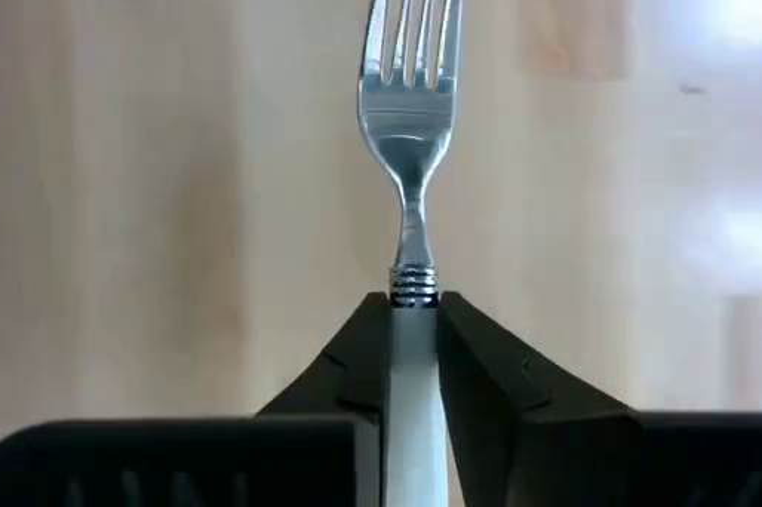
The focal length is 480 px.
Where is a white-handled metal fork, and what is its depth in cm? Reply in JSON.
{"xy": [406, 98], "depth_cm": 10.9}
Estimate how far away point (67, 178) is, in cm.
12.7
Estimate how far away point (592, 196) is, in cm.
16.4
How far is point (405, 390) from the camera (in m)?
0.097
